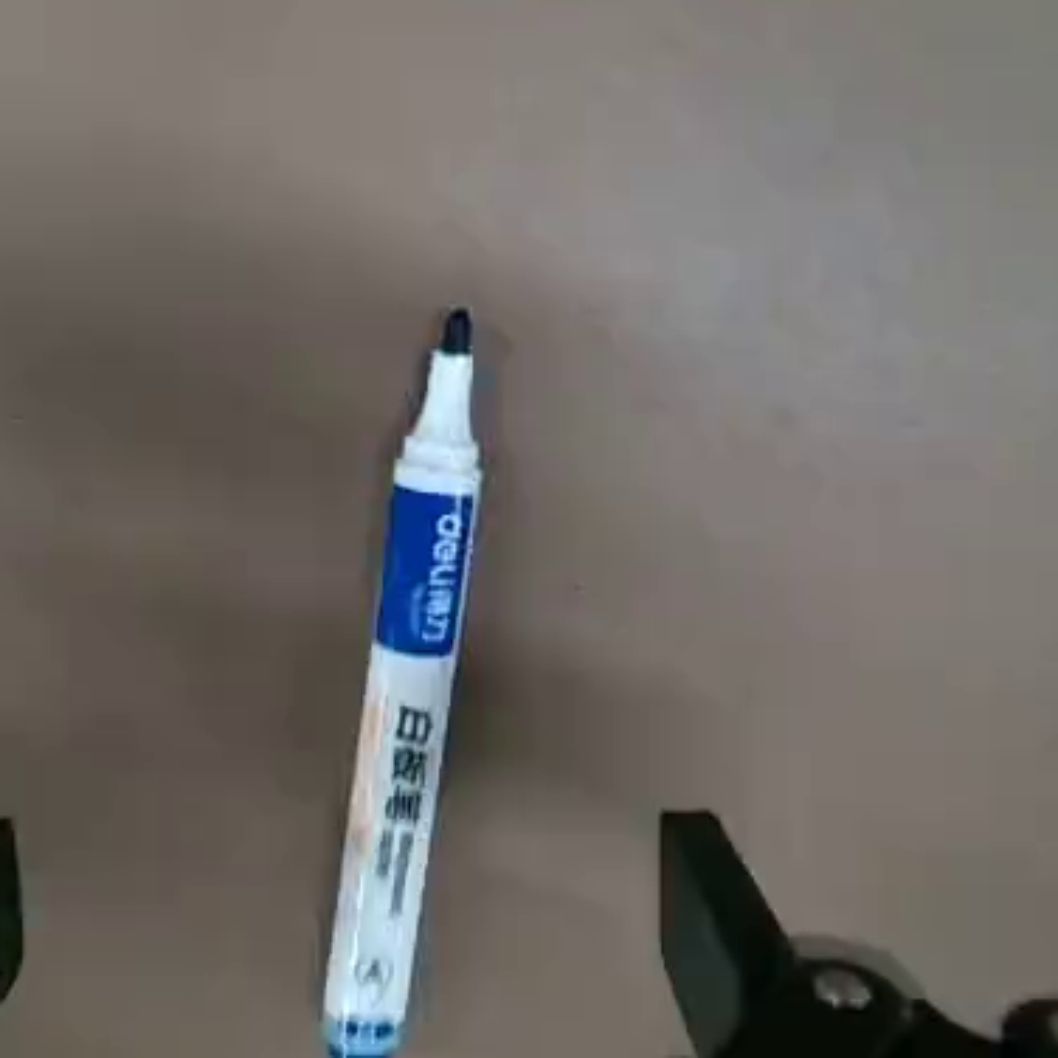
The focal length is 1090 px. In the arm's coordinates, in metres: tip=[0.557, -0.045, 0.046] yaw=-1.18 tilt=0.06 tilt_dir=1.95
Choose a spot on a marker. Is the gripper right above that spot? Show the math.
Marker: at (406, 716)
Spot straight below the gripper: (371, 733)
Error right in the image: about 0.007 m
Error up in the image: about 0.004 m
Image right, in the arm's axes = (cos(yaw), sin(yaw)) = (cos(-1.18), sin(-1.18)) = (0.381, -0.925)
Image up, in the arm's axes = (-sin(yaw), cos(yaw)) = (0.925, 0.381)
Move = error right * image right + error up * image up = 0.007 * (0.381, -0.925) + 0.004 * (0.925, 0.381) = (0.006, -0.005) m
Goal = tip + move = (0.557, -0.045) + (0.006, -0.005) = (0.563, -0.050) m
Length of the move = sqrt(0.006^2 + (-0.005)^2) = 0.008 m
Lined up (within 0.02 m)? 0.008 < 0.02, so yes
